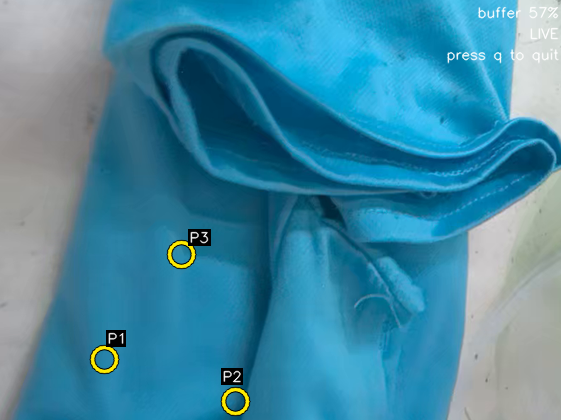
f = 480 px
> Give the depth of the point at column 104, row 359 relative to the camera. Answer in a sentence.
Along the camera's viewing axis, the point at column 104, row 359 is 15.2 centimetres out.
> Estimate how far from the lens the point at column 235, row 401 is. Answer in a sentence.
The distance between the lens and the point at column 235, row 401 is 18.1 centimetres.
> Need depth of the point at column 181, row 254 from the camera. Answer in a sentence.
As far as I can tell, the point at column 181, row 254 is 15.9 centimetres from the camera.
